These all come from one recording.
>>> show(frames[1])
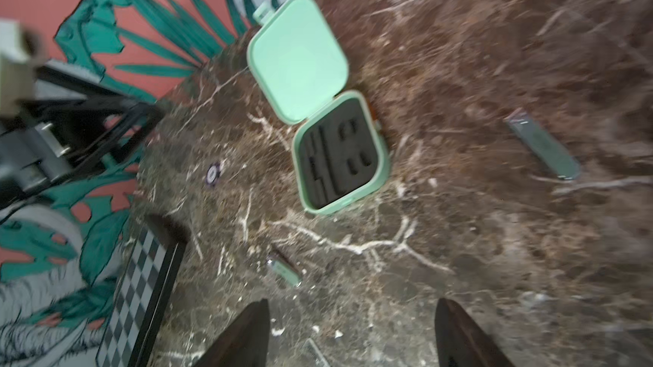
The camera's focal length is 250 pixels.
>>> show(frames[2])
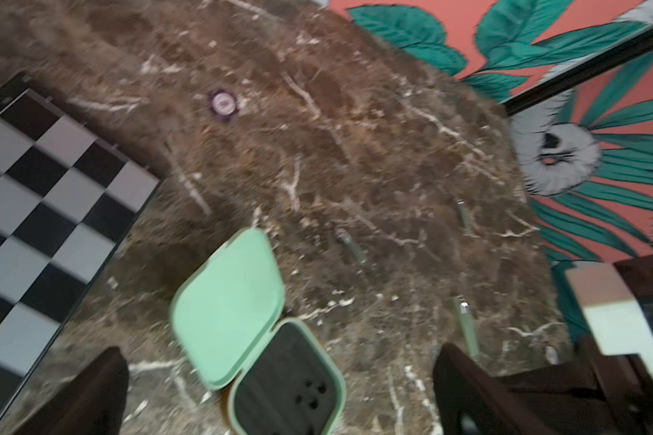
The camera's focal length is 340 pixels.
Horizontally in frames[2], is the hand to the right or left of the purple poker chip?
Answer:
Right.
